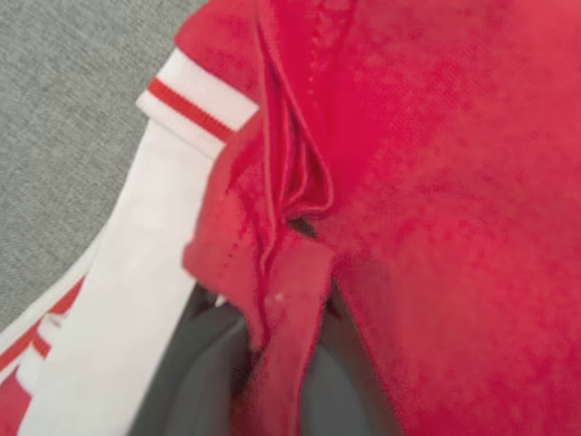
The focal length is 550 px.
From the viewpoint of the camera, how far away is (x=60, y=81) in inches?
5.75

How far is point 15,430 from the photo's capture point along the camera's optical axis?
0.131 meters

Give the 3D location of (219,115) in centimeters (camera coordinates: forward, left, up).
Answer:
(12.2, 1.6, 2.3)

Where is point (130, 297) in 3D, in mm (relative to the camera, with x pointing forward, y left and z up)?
(126, 37, -18)

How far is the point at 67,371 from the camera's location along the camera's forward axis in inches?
4.94

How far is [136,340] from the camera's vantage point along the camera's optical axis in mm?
125

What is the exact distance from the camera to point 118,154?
0.470 feet

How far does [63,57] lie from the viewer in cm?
14.6

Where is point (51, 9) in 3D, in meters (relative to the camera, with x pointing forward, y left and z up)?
(0.147, 0.067, 0.059)

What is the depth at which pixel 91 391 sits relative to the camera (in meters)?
0.125

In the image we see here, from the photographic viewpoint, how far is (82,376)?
0.125m

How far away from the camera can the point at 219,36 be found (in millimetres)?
121
